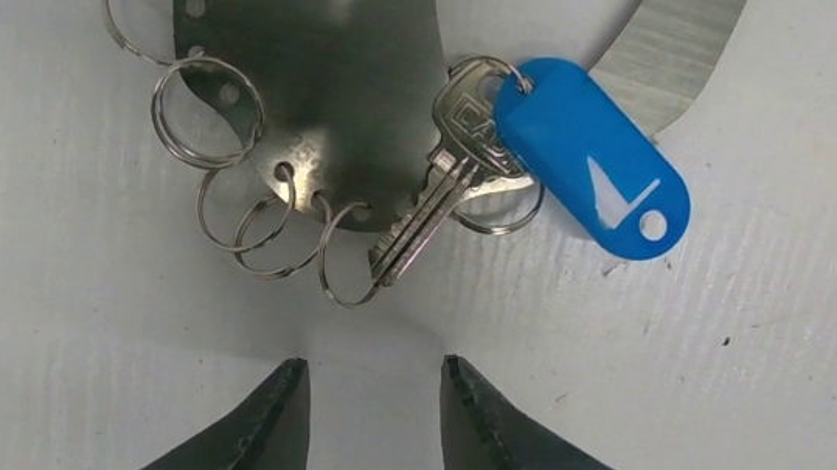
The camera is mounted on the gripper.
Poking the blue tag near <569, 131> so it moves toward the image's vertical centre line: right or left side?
right

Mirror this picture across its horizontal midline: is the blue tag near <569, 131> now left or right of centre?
right

